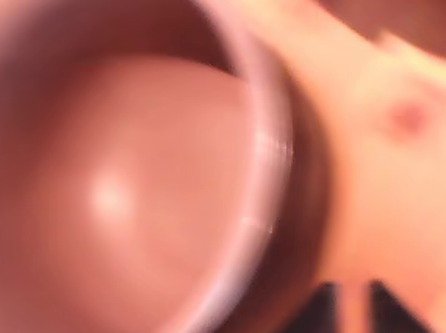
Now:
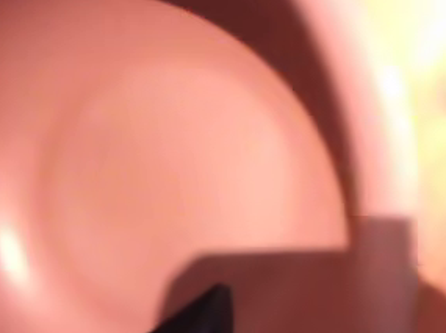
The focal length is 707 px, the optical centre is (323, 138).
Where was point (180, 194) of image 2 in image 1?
[214, 179]
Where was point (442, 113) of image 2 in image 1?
[373, 128]
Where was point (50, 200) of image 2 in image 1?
[140, 182]
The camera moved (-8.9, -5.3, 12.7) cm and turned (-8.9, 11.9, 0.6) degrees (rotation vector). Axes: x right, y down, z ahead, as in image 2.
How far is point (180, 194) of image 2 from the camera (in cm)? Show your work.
Match in image 1: (214, 179)
Lens distortion: small
Corrected for the turn = (214, 179) rotated by (8.9, -11.9, -0.6) degrees = (55, 70)
Disparity in x = 55 − 180 = -125 px
Pixels from centre = 55 − 323 = -268 px
Depth = (focal length × move right − pixels from centre × move ahead) ÷ disparity = (707 × (-8.9) − (-268) × 12.7) ÷ (-125) = (-6292.3 − (-3403.6)) ÷ (-125) = -2888.7 ÷ (-125) = 23.1 cm
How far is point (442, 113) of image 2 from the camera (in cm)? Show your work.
Match in image 1: (373, 128)
Lens distortion: small
Corrected for the turn = (373, 128) rotated by (8.9, -11.9, -0.6) degrees = (224, 16)
Disparity in x = 224 − 442 = -218 px
Pixels from centre = 224 − 323 = -99 px
Depth = (focal length × move right − pixels from centre × move ahead) ÷ disparity = (707 × (-8.9) − (-99) × 12.7) ÷ (-218) = (-6292.3 − (-1257.3)) ÷ (-218) = -5035 ÷ (-218) = 23.1 cm
